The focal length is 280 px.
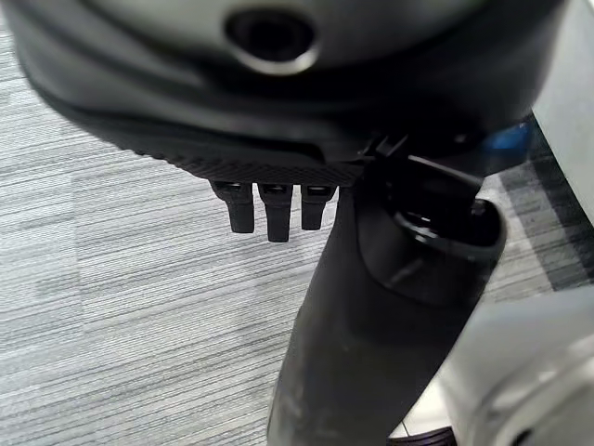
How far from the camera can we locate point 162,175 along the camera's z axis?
487mm

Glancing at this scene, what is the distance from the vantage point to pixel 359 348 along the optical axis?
2.78 inches

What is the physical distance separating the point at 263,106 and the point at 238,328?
0.43 metres

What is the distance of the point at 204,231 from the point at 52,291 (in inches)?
9.79

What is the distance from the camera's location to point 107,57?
47mm

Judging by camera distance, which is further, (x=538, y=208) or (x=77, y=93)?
(x=538, y=208)

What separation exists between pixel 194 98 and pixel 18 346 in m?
0.59

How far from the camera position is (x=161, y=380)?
1.382 ft

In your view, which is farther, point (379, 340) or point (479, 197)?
point (479, 197)

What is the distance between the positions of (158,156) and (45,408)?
22.04 inches

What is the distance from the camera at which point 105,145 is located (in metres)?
0.49

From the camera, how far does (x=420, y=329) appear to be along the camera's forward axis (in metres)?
0.06

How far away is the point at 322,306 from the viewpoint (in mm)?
74

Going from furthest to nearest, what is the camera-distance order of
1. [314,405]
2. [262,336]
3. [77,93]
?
[262,336] > [314,405] > [77,93]

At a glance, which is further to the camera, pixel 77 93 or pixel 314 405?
pixel 314 405

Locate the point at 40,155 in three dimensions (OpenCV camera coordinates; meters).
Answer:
(-0.471, -0.136, 0.487)

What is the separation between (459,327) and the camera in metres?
0.06

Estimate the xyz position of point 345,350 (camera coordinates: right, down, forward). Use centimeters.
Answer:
(0.9, 3.0, 7.3)

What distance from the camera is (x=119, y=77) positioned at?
0.05 m

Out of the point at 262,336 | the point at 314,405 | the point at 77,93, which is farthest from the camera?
the point at 262,336

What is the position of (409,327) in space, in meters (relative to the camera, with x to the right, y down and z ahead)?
(0.022, 0.021, 0.063)

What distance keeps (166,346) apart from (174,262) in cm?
12.8

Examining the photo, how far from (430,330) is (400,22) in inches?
2.26
